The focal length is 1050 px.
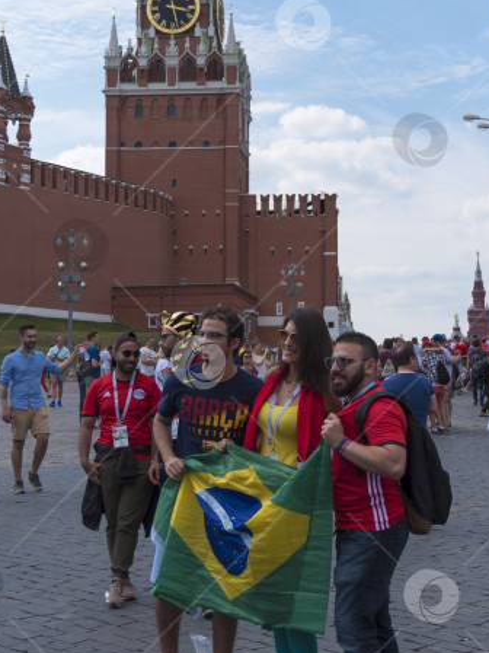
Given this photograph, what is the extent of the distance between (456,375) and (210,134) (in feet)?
155

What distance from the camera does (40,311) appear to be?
54.8 metres

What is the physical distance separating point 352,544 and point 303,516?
0.78ft

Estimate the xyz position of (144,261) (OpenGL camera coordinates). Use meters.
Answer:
(-6.03, 3.93, -63.89)

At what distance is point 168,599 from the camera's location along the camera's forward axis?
400cm

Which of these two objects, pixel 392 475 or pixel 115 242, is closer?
pixel 392 475

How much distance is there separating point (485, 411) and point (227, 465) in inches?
647

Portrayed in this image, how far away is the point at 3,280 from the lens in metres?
53.2

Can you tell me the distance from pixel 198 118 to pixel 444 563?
211 feet

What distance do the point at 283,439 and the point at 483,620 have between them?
6.30ft

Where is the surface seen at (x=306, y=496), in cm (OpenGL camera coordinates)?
(21, -58, -364)

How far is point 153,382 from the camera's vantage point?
591 centimetres

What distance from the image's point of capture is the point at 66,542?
7.24m

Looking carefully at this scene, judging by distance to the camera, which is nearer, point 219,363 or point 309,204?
point 219,363

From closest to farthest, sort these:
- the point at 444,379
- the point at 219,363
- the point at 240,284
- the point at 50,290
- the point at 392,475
the point at 392,475 → the point at 219,363 → the point at 444,379 → the point at 50,290 → the point at 240,284

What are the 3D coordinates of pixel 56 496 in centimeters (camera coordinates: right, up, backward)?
(-167, -150, -952)

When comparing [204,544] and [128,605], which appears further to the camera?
[128,605]

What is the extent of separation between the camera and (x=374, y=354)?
11.8ft

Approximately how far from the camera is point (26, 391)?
9657 mm

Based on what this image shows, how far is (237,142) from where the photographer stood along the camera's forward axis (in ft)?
224

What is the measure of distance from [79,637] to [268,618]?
1.51 metres

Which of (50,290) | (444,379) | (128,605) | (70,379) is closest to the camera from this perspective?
(128,605)

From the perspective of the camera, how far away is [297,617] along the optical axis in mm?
3661
